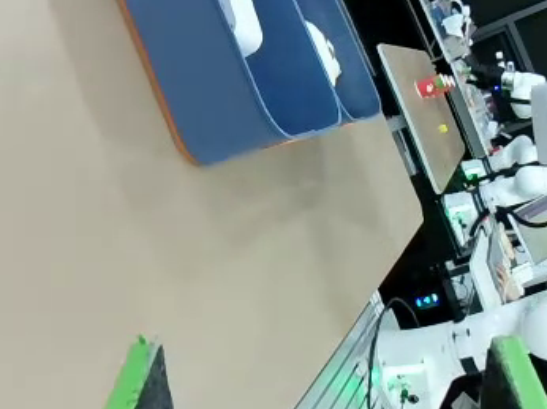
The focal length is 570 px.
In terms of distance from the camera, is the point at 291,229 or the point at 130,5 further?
the point at 291,229

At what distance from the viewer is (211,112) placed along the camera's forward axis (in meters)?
0.484

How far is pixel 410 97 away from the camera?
2070 millimetres

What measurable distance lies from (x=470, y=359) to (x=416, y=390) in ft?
0.388

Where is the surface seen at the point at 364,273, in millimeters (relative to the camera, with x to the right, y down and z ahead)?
(127, 98, 793)

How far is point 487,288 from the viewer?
213.8cm

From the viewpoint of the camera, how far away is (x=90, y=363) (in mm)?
345

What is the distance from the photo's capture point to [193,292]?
0.461 m

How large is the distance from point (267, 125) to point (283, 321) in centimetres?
20.5

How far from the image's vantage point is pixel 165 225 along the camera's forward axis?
0.459 m

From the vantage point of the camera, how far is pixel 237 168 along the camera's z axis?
592mm

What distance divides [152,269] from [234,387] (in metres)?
0.123

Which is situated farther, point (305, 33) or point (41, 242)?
point (305, 33)

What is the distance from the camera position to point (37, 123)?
0.370 m

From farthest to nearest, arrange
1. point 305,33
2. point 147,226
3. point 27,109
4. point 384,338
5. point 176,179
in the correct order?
point 384,338, point 305,33, point 176,179, point 147,226, point 27,109

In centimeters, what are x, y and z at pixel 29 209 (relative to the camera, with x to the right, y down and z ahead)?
(-15.6, 0.3, 34.4)

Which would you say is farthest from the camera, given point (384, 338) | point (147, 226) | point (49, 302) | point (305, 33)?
point (384, 338)

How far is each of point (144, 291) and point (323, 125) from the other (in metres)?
0.289

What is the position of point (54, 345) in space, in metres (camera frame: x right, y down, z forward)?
(-0.134, 0.086, 0.326)

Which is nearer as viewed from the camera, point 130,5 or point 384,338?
point 130,5

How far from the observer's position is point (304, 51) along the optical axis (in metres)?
0.635

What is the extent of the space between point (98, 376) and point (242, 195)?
276 mm

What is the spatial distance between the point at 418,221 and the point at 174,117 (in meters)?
0.744
